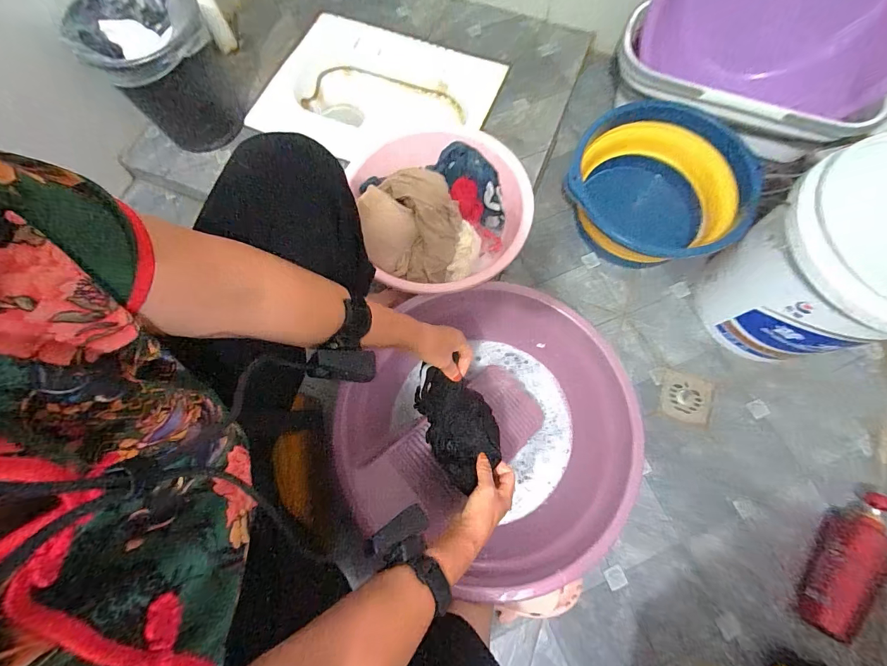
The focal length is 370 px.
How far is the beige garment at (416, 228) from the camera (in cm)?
68.4
